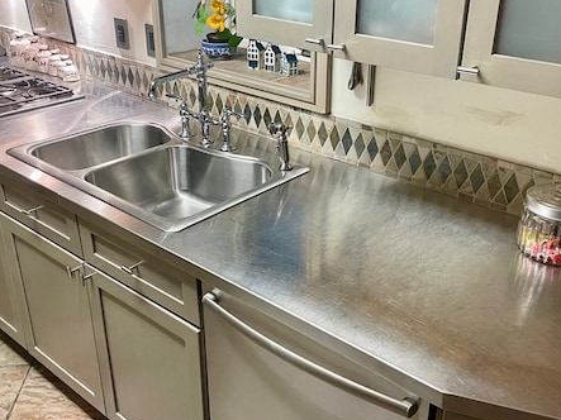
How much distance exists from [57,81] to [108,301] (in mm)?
1317

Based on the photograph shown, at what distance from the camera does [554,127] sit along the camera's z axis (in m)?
1.37

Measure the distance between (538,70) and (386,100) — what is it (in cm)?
65

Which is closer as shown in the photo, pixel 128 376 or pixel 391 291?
pixel 391 291

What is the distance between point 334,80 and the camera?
5.76 ft

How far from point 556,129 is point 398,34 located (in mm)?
456

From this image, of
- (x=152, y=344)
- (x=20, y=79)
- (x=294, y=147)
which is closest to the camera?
(x=152, y=344)

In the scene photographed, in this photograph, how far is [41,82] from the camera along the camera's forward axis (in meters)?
2.58

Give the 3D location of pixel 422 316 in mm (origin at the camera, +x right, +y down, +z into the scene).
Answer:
(271, 204, 1152)

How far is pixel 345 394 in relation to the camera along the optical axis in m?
1.17

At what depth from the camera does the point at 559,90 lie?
102 cm

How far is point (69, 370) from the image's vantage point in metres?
2.07

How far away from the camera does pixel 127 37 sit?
2404 millimetres

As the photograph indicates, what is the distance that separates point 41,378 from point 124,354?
76 centimetres

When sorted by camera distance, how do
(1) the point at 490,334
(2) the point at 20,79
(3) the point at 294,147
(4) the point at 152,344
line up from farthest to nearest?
(2) the point at 20,79
(3) the point at 294,147
(4) the point at 152,344
(1) the point at 490,334

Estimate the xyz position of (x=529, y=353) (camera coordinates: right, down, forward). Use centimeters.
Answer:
(44, 25, 106)

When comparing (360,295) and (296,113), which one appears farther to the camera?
(296,113)

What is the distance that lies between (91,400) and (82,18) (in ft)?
5.09

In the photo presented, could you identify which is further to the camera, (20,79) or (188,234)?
(20,79)

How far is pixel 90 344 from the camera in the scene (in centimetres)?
188

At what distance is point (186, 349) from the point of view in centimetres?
151

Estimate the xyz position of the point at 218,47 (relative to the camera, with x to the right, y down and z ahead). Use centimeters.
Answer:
(-22, -58, 217)

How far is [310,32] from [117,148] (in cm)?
106
